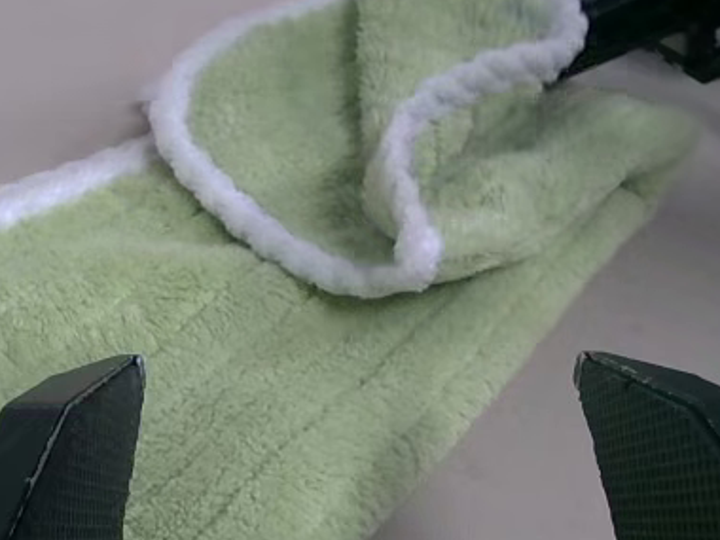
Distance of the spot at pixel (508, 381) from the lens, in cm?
About 16.5 centimetres from the camera.
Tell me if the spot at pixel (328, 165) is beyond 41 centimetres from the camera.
Nope
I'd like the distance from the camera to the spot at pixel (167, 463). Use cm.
That's 12.4 centimetres.
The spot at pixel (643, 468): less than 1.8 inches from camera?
Nope
